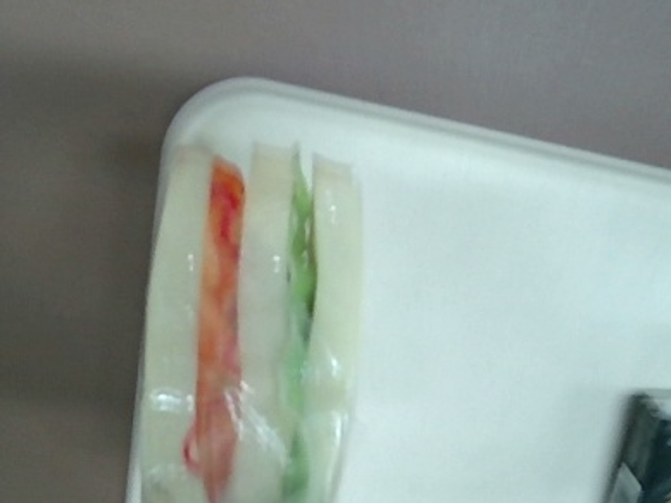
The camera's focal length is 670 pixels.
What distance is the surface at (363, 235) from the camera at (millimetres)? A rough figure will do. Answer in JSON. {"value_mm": 272}
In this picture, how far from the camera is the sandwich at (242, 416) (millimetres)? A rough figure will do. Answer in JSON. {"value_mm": 128}
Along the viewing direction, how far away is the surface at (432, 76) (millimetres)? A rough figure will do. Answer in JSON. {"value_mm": 261}
